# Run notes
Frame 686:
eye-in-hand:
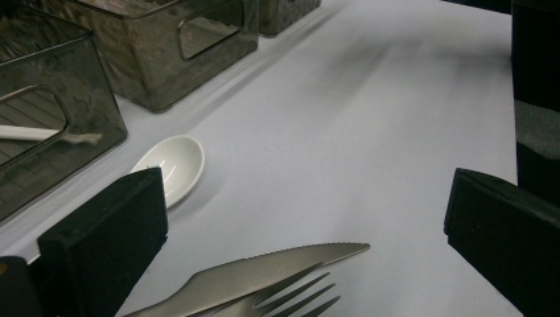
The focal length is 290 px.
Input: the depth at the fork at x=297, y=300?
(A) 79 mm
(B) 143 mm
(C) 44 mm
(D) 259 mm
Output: (B) 143 mm
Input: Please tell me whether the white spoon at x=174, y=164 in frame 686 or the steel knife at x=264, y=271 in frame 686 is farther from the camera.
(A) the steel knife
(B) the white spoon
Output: (B) the white spoon
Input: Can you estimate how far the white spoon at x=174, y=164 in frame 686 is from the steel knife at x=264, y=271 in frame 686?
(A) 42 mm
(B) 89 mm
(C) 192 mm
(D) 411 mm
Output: (B) 89 mm
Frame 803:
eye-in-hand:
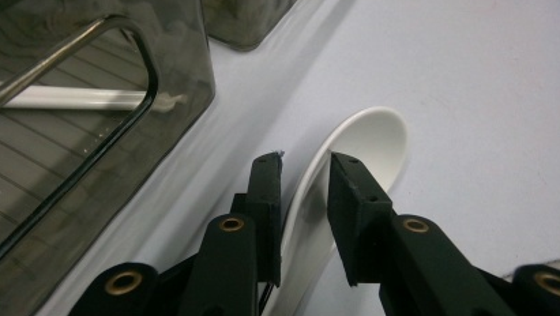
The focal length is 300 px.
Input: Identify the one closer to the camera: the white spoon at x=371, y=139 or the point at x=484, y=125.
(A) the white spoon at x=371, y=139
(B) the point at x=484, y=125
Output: (A) the white spoon at x=371, y=139
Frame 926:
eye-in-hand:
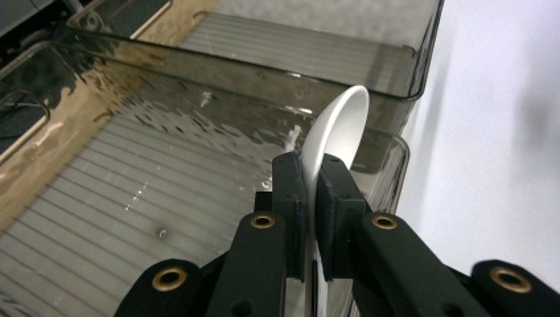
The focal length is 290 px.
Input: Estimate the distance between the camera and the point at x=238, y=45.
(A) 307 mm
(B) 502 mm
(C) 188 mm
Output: (A) 307 mm
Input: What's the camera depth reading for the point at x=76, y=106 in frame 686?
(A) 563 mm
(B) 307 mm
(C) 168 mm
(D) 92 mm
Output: (C) 168 mm
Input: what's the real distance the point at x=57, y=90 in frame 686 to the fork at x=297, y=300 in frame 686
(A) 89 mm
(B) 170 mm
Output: (B) 170 mm
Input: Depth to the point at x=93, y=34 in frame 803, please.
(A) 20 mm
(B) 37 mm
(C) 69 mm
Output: (C) 69 mm
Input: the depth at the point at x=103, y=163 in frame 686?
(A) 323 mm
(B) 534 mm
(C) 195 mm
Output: (C) 195 mm
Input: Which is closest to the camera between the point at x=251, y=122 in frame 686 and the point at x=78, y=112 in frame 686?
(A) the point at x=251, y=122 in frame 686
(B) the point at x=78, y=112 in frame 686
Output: (B) the point at x=78, y=112 in frame 686
